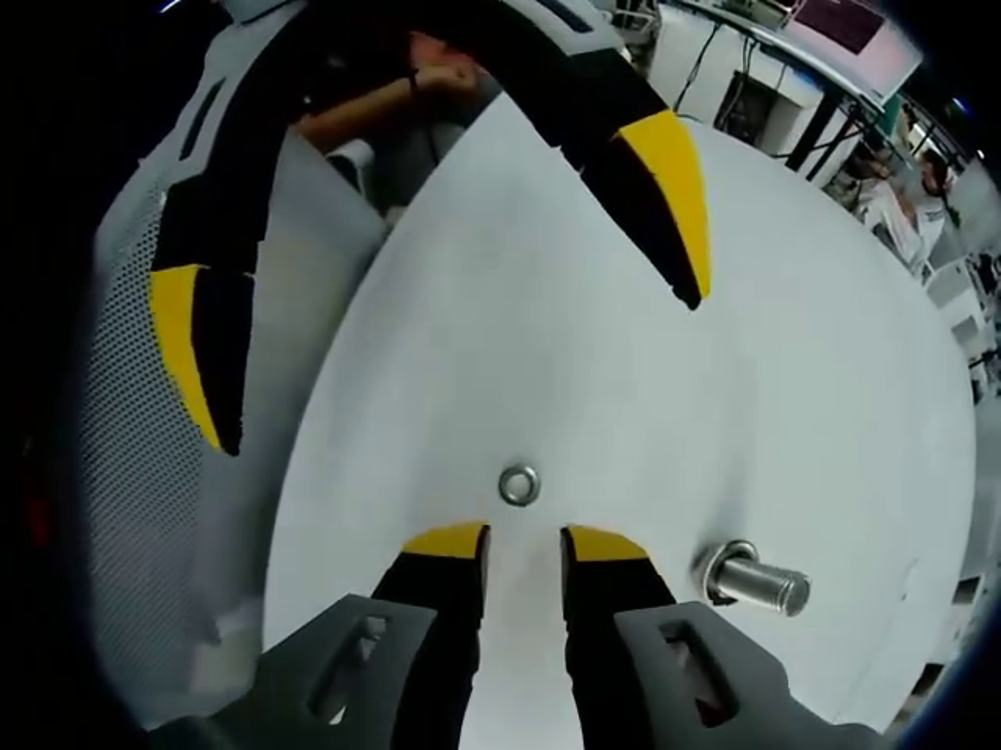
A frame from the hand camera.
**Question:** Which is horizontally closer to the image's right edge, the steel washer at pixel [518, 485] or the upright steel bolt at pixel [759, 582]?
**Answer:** The upright steel bolt.

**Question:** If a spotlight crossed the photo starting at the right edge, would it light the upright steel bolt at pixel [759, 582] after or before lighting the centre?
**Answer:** Before.

